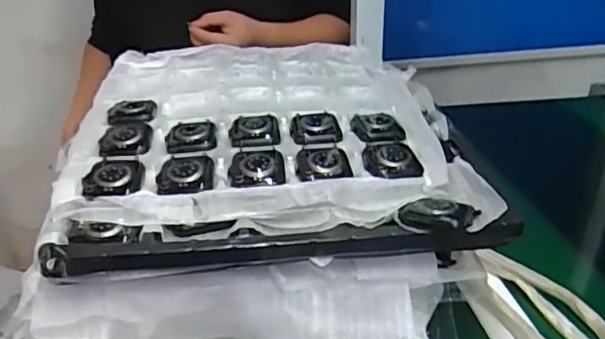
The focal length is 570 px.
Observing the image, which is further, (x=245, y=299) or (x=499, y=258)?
(x=499, y=258)

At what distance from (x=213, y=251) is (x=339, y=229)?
0.080 m

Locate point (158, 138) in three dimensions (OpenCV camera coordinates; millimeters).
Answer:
(-113, -24, 448)

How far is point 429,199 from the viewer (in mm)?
371

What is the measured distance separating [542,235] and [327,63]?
643 mm

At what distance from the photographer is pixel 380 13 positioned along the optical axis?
760mm

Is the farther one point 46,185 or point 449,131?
point 46,185

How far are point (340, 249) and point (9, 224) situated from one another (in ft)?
4.525

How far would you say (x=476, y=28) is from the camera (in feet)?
4.891

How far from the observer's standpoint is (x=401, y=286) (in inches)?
14.55

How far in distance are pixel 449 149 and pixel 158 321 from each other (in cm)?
25.3

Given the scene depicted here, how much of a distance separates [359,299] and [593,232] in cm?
76.8

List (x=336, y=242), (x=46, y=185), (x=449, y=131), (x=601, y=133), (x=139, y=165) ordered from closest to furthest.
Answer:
(x=336, y=242), (x=139, y=165), (x=449, y=131), (x=601, y=133), (x=46, y=185)

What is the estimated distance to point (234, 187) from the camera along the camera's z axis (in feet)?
1.214

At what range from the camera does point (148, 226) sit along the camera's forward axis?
0.363 m

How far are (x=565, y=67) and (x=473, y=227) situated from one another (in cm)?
126.1

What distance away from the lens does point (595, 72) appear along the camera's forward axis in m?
1.458

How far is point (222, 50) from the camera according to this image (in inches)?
22.70

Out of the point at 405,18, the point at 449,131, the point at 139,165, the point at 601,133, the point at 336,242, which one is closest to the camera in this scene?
the point at 336,242

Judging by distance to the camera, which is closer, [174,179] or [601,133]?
[174,179]

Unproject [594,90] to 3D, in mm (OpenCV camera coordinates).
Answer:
(477, -130, 930)

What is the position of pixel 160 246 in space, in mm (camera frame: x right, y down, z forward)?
(-86, 47, 348)

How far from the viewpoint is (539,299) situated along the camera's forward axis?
47.7cm
